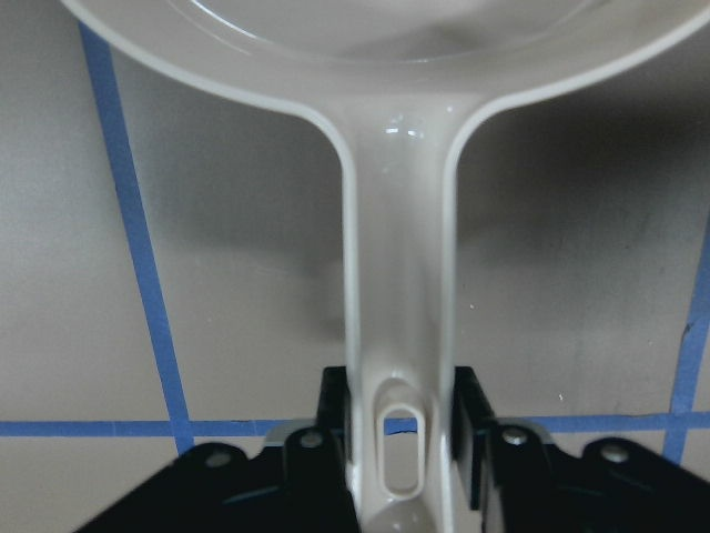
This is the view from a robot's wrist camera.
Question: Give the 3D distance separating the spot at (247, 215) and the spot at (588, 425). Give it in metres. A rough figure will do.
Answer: 0.18 metres.

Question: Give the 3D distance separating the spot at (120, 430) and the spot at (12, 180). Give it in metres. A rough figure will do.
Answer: 0.13 metres.

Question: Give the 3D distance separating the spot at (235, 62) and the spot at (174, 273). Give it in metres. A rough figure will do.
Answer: 0.09 metres.

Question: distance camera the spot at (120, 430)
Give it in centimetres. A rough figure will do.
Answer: 26 centimetres.

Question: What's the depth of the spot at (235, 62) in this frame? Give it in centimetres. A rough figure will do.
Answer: 18 centimetres.

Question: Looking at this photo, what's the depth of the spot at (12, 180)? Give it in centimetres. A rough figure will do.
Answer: 21 centimetres.

